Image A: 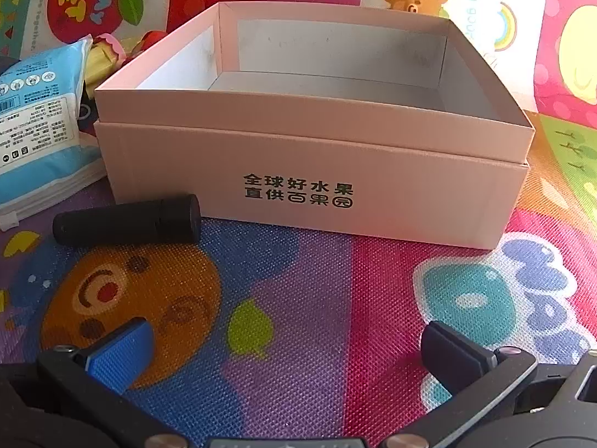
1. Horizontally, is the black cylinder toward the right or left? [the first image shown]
left
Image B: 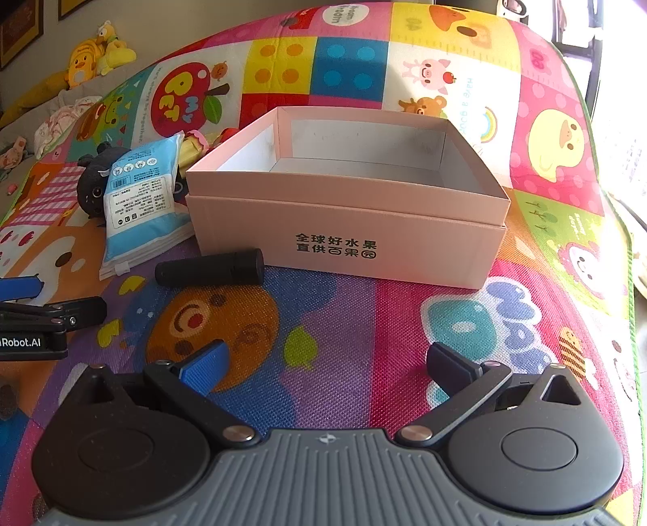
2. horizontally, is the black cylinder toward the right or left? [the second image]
left
